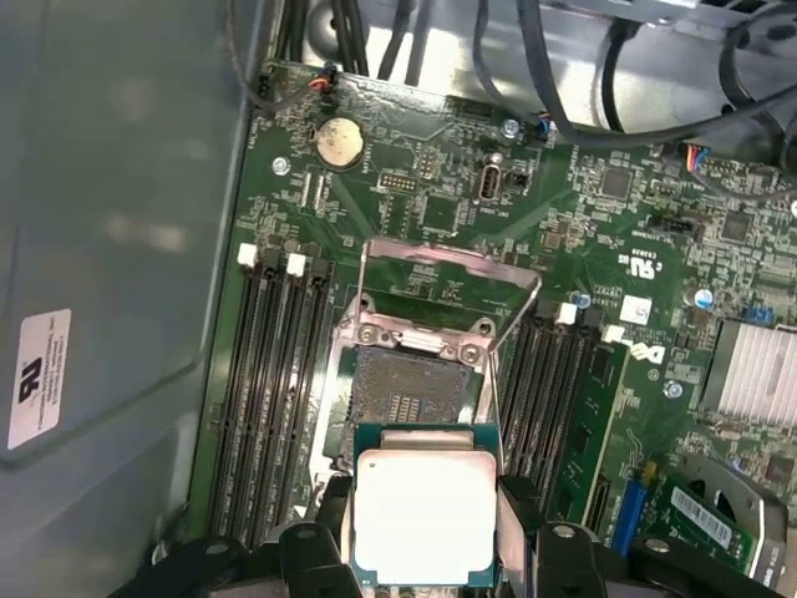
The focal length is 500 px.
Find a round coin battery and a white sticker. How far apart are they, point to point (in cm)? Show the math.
Round coin battery: at (336, 143), depth ≈ 21.0 cm
White sticker: at (36, 375), depth ≈ 11.2 cm
Gap across the image ≈ 10.2 cm
Depth gap = 21.0 - 11.2 = 9.8 cm
Straight-line distance = √(gap across the image² + depth gap²) = √(10.2² + 9.8²) = 14.1 cm
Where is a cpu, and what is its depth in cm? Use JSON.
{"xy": [424, 512], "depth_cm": 15.0}
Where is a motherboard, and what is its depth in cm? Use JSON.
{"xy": [587, 224], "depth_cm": 22.1}
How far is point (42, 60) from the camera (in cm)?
9.1
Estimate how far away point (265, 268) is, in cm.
21.0
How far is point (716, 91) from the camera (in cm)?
22.8
